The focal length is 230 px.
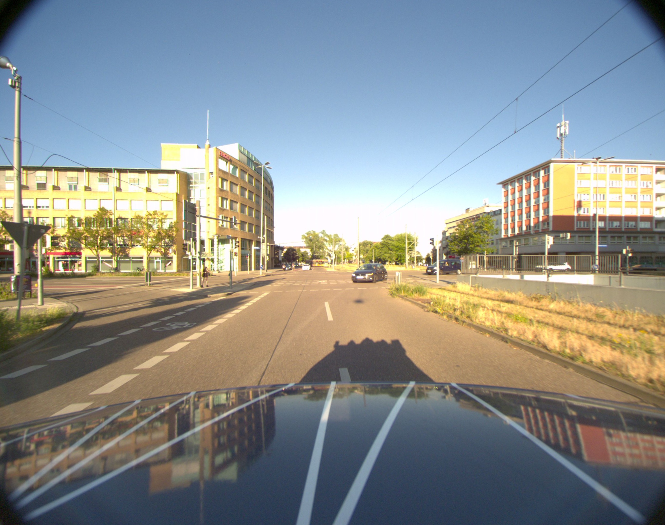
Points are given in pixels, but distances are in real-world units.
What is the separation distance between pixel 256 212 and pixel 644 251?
82.4 meters

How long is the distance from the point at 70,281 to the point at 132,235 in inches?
938

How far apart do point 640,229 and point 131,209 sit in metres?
103

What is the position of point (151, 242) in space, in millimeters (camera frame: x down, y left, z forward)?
(-3923, 32066, 41091)

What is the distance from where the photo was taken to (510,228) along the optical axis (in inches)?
2285

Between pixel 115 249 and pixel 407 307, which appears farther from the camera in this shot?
pixel 115 249

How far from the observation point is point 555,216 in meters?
47.6

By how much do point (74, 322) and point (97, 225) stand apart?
1803 inches

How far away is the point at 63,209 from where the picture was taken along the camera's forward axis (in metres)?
43.8

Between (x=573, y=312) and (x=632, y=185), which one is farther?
(x=632, y=185)

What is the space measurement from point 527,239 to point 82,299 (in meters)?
71.4

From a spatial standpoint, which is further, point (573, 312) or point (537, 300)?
point (537, 300)

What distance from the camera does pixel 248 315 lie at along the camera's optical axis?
7962 millimetres

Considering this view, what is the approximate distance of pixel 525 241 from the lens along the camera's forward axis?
53908 millimetres

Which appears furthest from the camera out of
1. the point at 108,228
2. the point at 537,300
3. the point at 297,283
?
the point at 108,228

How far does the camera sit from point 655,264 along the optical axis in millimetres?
49078

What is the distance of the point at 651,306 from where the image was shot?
18.8 feet

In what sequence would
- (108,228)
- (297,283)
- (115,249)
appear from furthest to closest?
(115,249) > (108,228) > (297,283)

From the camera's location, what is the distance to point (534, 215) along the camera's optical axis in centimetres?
5176

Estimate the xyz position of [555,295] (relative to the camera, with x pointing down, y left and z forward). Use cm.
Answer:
(105, -760, 802)

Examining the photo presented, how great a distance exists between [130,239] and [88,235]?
5.84 meters

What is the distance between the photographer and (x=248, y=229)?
49524 millimetres

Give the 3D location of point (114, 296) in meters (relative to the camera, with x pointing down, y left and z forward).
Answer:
(1.90, 13.11, 13.96)
